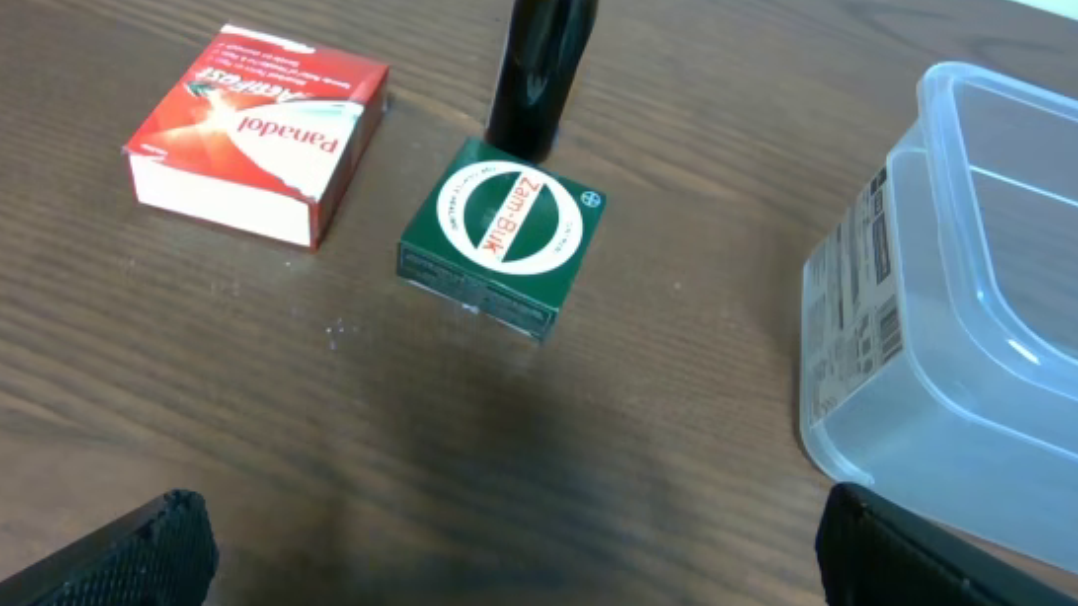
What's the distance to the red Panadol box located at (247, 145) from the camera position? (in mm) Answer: 234 millimetres
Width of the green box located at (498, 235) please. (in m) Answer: 0.062 metres
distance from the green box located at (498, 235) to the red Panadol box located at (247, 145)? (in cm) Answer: 9.7 centimetres
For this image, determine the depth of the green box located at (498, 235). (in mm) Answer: 236 millimetres
